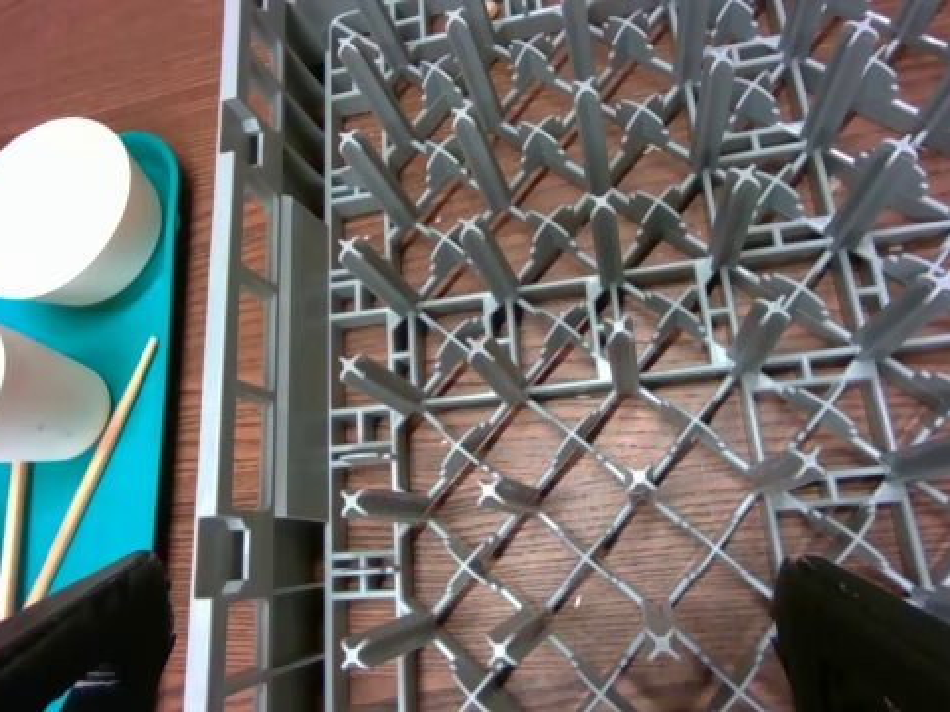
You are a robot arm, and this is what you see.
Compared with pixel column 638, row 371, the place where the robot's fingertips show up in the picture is lower.
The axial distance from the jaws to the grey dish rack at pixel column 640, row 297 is 0.224 metres.
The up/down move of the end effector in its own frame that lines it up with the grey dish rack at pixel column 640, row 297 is 0.034 metres down.
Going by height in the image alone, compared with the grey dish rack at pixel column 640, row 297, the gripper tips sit lower.
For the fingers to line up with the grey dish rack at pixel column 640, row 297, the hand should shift 0.079 metres to the right.
